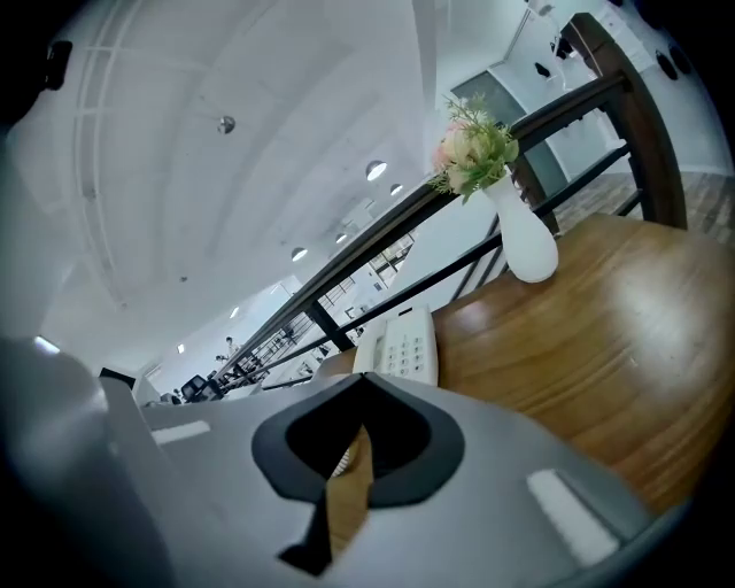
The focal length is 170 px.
Question: depth of the point at column 512, row 262
Report lengths in cm.
Answer: 35.9 centimeters

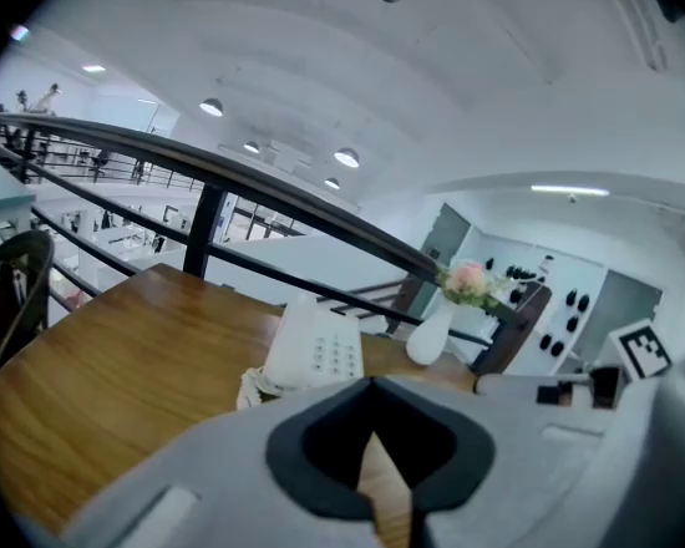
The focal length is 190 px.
Question: depth of the point at column 207, row 315
Report lengths in cm.
Answer: 40.8 centimeters

